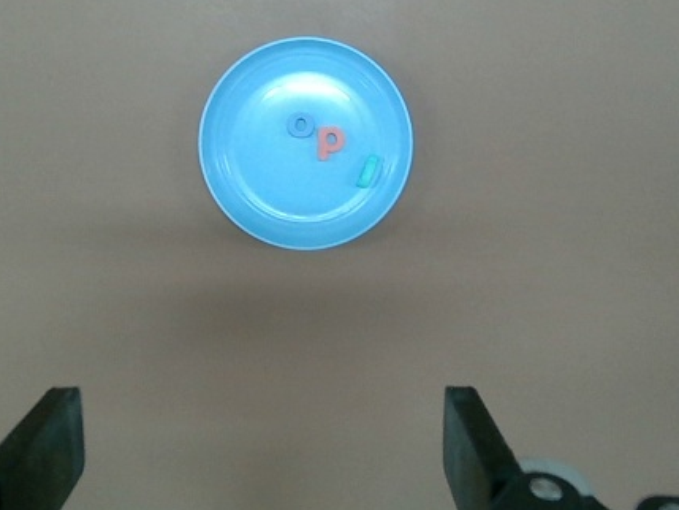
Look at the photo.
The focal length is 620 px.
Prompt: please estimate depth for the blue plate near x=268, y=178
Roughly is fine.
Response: The blue plate near x=268, y=178 appears at a camera distance of 59 cm.

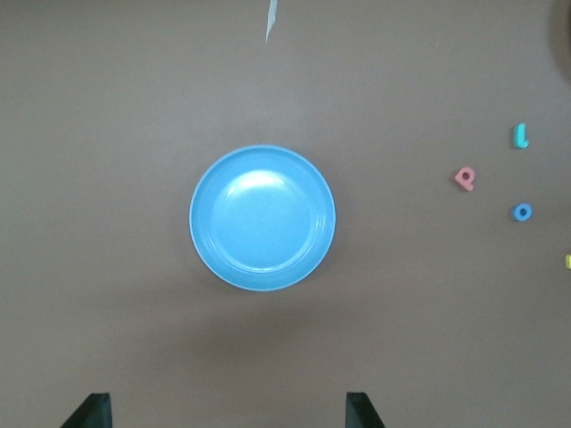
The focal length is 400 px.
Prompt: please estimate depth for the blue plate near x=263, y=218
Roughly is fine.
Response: The blue plate near x=263, y=218 appears at a camera distance of 55 cm.

